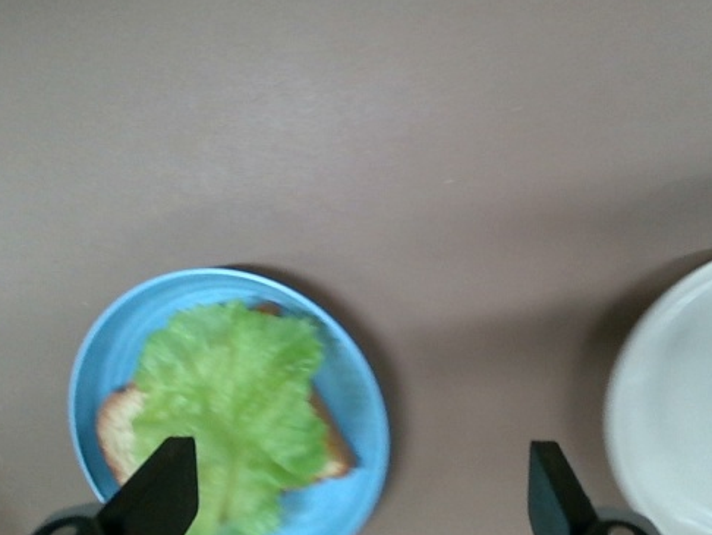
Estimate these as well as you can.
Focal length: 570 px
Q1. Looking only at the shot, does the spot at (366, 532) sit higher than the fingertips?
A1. No.

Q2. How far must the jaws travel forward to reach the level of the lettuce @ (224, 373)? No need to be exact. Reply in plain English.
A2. Around 155 millimetres forward.

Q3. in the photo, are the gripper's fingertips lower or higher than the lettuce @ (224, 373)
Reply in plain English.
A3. In the photo, the gripper's fingertips appear lower than the lettuce @ (224, 373).

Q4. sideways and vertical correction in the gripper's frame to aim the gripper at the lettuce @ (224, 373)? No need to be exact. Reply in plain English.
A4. The in-plane displacement from the gripper axis to the lettuce @ (224, 373) amounts to 91 millimetres to the left and 29 millimetres down.

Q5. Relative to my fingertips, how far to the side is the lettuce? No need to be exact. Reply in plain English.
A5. 91 millimetres to the left to line up with the lettuce.

